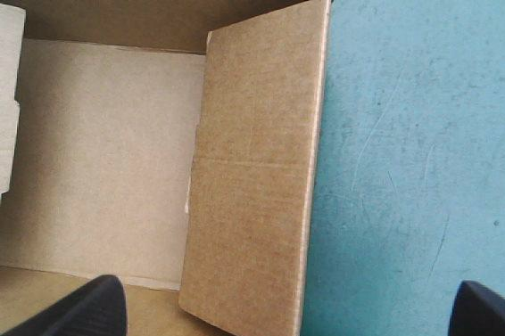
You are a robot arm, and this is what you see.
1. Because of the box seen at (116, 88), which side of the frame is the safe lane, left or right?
Right
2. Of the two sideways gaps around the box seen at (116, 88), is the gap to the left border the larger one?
No
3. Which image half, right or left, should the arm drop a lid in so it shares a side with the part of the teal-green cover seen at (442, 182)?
Right
